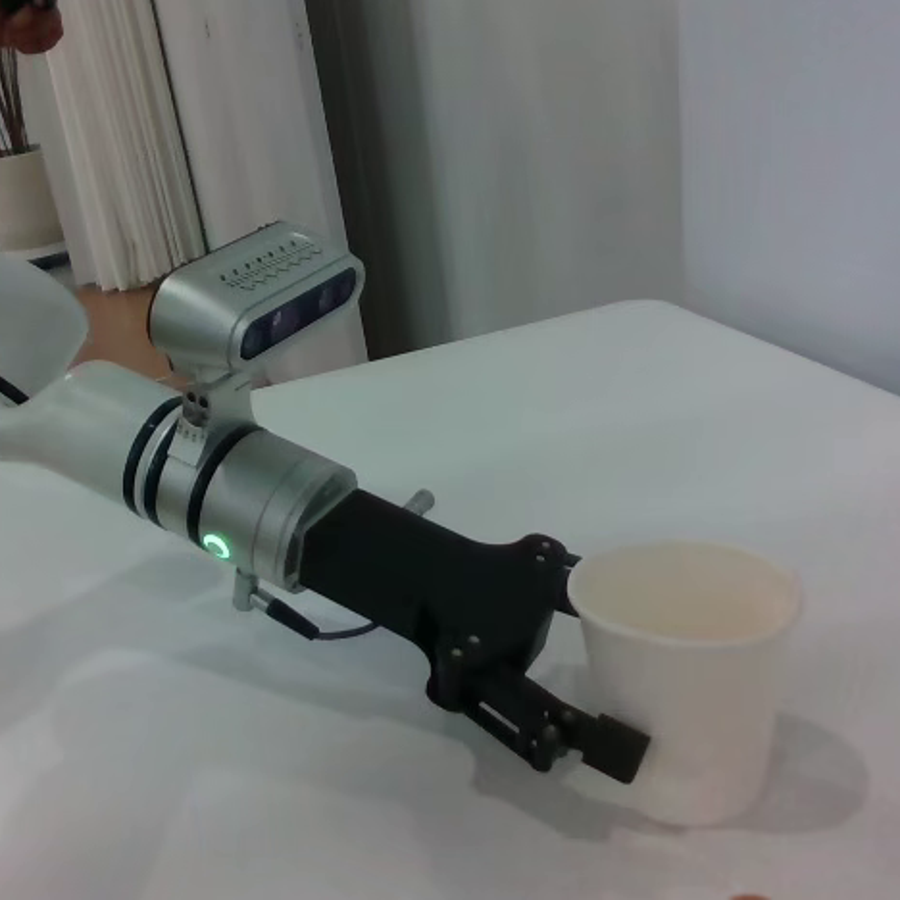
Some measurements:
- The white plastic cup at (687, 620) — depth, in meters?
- 0.45 meters.
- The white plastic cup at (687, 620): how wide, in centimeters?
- 6 centimeters.
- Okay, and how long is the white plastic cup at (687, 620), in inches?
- 4 inches.
